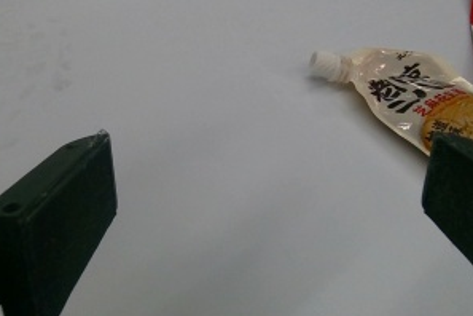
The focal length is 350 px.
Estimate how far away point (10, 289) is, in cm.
6.2
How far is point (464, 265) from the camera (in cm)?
16.2
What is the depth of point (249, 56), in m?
0.27
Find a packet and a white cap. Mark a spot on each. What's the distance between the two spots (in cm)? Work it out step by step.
Packet: pixel (421, 99), depth ~ 22.2 cm
White cap: pixel (330, 66), depth ~ 23.8 cm
Gap across the image ~ 5.9 cm
Depth gap = 23.8 - 22.2 = 1.6 cm
Straight-line distance = sqrt(gap across the image**2 + depth gap**2) = sqrt(5.9**2 + 1.6**2) = 6.1 cm
